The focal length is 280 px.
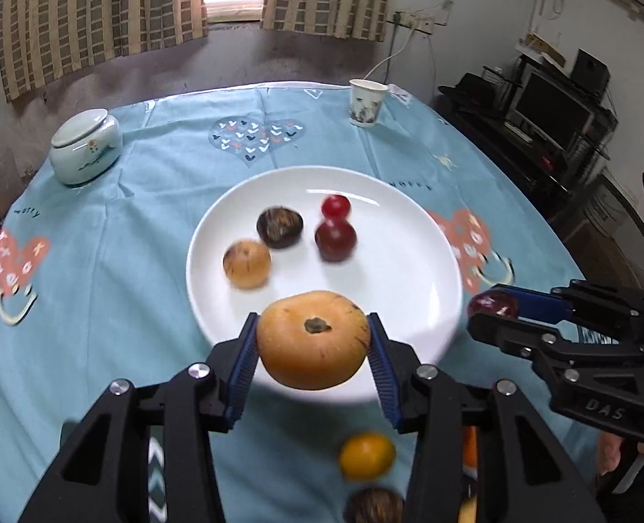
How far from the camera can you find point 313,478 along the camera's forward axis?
0.519 ft

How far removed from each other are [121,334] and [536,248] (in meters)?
0.534

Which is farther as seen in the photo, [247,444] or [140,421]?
[247,444]

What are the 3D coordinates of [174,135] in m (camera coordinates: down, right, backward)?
(-0.211, -0.248, -0.386)

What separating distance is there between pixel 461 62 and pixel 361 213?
1.328 meters

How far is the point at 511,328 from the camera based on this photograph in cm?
11.4

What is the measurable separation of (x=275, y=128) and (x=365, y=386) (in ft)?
1.343

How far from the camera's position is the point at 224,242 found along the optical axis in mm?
254

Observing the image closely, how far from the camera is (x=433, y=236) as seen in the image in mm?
284

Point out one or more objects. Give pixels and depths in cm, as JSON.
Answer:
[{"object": "yellow-orange fruit", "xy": [365, 456], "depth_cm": 14.9}, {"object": "round tan-orange fruit", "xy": [313, 338], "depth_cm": 9.9}, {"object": "lidded ceramic jar", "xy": [85, 147], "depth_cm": 26.0}, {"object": "dark red plum", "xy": [334, 240], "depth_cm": 25.2}, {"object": "white plate", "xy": [407, 250], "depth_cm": 29.4}, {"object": "paper cup", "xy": [367, 101], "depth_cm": 43.3}]

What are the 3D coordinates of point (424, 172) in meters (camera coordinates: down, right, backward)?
(-0.140, 0.164, -0.404)

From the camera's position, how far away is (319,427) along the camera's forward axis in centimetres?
18.4

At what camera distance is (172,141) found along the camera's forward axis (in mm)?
375

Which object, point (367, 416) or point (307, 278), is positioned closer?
point (367, 416)

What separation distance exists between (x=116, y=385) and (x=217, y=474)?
0.488ft

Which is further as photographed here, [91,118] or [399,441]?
[91,118]

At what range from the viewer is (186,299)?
0.751ft

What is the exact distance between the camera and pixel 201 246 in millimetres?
233
